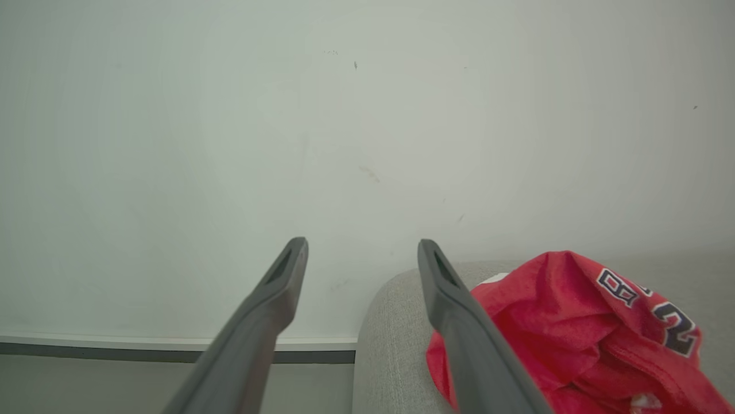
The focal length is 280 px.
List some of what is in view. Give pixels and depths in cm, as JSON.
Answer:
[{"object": "pale wall", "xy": [344, 115], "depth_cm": 42.7}, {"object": "dark skirting strip", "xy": [115, 353], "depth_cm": 61.6}, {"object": "seat", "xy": [394, 353], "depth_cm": 26.7}]

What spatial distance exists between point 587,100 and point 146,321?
3.019 feet

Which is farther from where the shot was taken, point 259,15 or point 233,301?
point 233,301

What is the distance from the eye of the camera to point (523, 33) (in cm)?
38.3

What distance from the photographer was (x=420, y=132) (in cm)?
43.8

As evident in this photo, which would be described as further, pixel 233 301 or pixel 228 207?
pixel 233 301

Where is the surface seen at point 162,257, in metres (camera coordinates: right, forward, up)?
(-0.386, 0.522, -0.053)

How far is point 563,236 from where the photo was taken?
51.1 cm

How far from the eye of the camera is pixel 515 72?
40.4cm

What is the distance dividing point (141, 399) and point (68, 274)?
29.1 cm

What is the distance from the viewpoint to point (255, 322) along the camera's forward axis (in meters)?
0.073

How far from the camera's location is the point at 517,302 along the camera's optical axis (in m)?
0.178

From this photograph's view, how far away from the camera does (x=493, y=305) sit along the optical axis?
0.188m

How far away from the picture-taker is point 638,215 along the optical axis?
19.40 inches

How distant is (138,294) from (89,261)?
10.7 cm

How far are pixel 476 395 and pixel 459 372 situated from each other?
1.0cm

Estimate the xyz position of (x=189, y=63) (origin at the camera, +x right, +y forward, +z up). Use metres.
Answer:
(-0.256, 0.396, 0.241)
